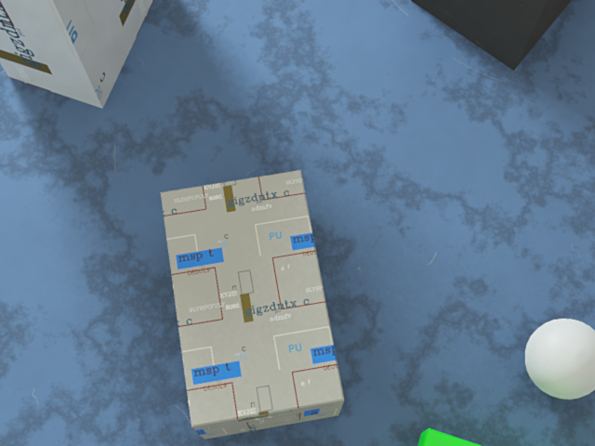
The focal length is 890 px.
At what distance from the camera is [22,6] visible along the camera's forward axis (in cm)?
45.3

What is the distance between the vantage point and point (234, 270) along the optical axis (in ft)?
1.472

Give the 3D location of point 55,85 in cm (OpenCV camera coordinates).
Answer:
(-14.7, -8.3, 54.1)

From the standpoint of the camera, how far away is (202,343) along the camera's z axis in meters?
0.437

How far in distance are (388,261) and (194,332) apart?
13.4cm

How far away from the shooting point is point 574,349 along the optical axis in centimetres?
45.8

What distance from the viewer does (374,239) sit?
522 millimetres

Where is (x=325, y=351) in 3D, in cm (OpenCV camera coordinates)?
(1.4, 6.3, 43.5)

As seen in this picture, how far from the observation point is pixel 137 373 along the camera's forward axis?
0.496 m

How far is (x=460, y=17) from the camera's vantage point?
55.0 cm

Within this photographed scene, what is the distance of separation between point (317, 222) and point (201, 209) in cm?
9.1

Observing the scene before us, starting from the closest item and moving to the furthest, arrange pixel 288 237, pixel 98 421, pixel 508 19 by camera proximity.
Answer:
pixel 288 237 < pixel 98 421 < pixel 508 19

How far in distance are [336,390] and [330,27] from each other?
248 mm

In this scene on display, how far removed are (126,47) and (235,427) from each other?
247mm

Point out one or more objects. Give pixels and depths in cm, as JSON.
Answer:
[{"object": "ball", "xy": [562, 359], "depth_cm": 45.8}]

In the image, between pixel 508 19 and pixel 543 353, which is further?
pixel 508 19

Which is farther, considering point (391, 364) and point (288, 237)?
point (391, 364)

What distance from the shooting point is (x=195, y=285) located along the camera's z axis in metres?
0.446
